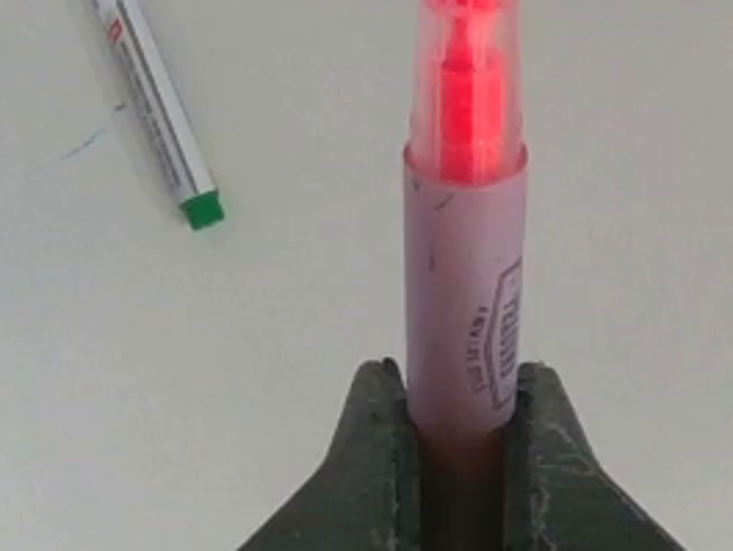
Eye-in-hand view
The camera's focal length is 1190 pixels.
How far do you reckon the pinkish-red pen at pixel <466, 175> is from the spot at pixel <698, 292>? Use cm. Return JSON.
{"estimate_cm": 26.2}

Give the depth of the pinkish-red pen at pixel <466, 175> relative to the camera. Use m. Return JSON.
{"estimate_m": 0.100}

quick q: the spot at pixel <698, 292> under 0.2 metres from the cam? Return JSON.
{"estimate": false}

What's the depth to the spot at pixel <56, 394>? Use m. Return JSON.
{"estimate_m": 0.294}

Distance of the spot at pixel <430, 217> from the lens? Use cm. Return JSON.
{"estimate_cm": 10.3}

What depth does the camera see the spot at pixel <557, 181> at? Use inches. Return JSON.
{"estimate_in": 13.2}

